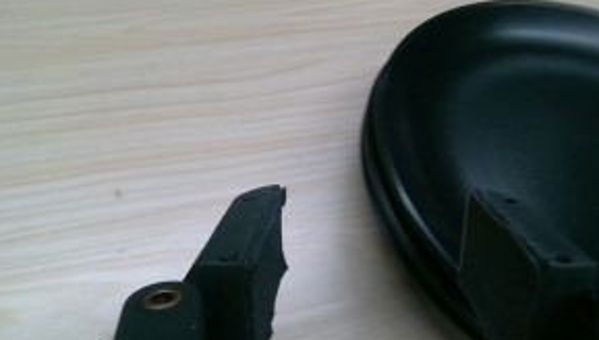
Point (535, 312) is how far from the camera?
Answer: Roughly 70 millimetres.
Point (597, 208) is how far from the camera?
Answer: Roughly 189 millimetres.
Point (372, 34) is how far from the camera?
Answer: Roughly 303 millimetres.
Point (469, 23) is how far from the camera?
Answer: Roughly 228 millimetres.
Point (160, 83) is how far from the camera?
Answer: Roughly 252 millimetres.
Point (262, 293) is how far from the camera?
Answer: Roughly 81 millimetres.
